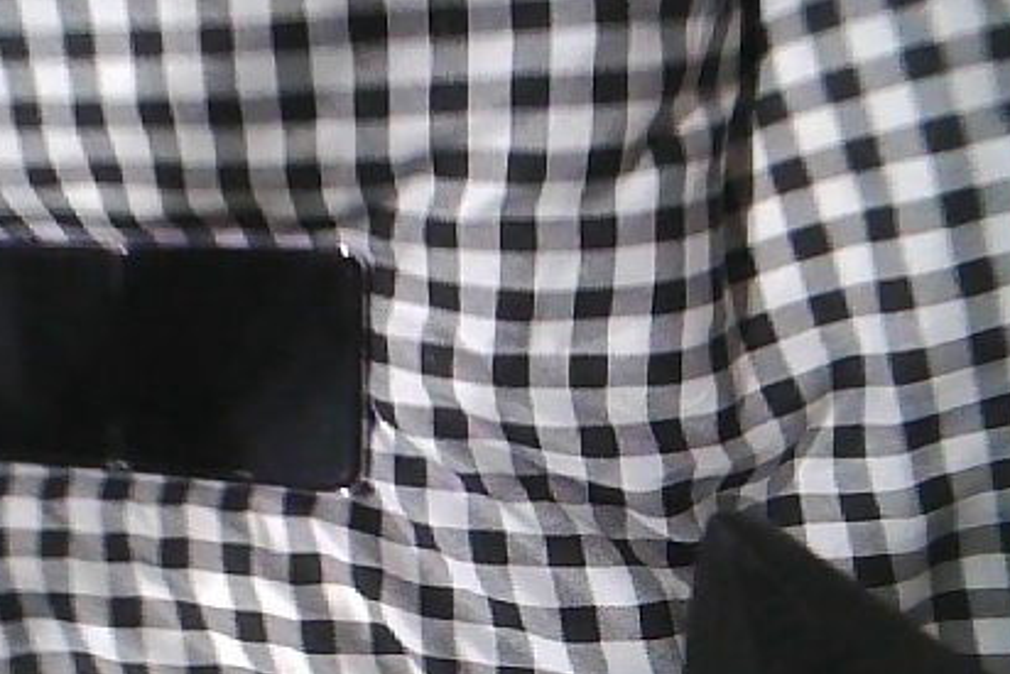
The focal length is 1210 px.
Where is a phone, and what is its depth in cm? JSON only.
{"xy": [128, 356], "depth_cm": 38.7}
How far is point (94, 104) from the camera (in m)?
0.356
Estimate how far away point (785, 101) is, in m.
0.357
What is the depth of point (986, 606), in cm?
36.1
